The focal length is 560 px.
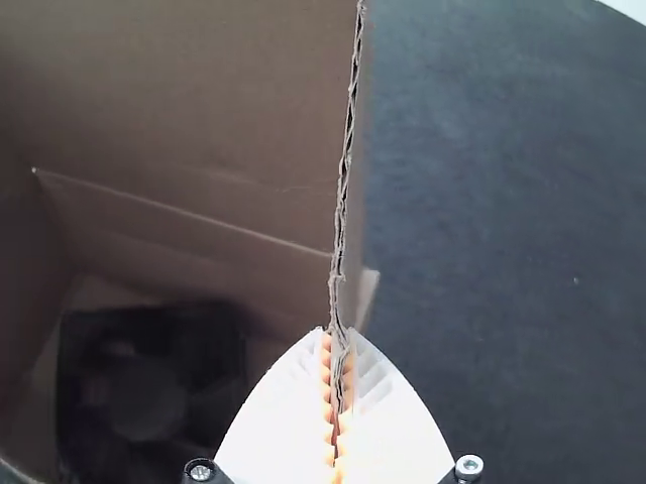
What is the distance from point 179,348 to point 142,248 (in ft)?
0.169

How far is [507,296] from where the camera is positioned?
1.008 ft

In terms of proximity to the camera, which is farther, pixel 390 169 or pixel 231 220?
pixel 390 169

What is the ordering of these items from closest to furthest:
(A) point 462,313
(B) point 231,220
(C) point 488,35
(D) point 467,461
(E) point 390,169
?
(D) point 467,461 → (B) point 231,220 → (A) point 462,313 → (E) point 390,169 → (C) point 488,35

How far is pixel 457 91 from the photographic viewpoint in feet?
1.386

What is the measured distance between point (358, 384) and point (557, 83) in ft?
1.376

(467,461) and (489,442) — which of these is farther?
(489,442)

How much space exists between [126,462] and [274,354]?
98 millimetres

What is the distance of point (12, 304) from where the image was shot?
0.240 meters

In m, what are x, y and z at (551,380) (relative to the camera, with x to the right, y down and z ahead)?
(0.121, 0.069, 0.275)

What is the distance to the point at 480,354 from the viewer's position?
28.5 cm

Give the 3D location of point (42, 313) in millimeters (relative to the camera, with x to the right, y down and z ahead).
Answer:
(-158, 33, 266)

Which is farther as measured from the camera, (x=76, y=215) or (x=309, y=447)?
(x=76, y=215)

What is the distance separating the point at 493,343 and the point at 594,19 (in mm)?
486

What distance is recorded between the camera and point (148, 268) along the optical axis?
0.270 m

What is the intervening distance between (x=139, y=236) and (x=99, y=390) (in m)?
0.078

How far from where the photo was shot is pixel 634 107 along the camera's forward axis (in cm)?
43.7

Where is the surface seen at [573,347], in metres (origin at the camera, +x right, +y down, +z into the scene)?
(0.139, 0.054, 0.287)

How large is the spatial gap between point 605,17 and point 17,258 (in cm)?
67.1

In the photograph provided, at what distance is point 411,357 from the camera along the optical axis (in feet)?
0.930

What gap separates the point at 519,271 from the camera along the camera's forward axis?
0.318 m

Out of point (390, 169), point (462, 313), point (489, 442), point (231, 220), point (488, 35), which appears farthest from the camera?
point (488, 35)

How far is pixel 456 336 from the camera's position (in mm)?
291
